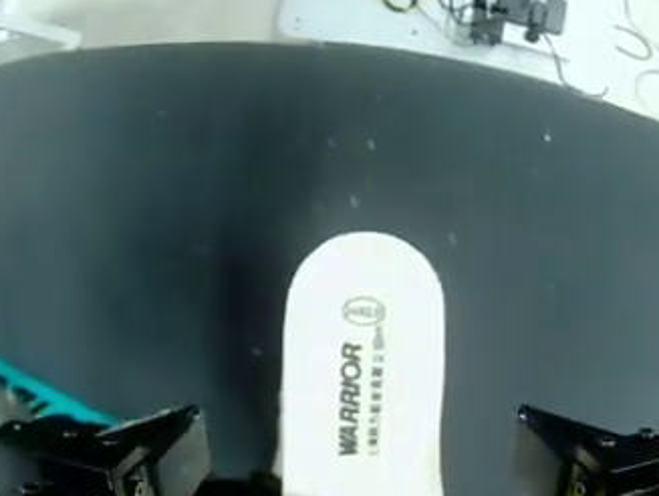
closer to camera (the white insole at [365, 418] vs the point at [492, 202]): the white insole at [365, 418]
the point at [563, 347] camera distance: 281 millimeters
more remote of the point at [256, 289] and the point at [432, 21]: the point at [432, 21]
Euclidean distance the point at [432, 21] to the white insole at [365, 418]: 926 millimeters
estimated depth of the point at [393, 271]: 167 millimeters
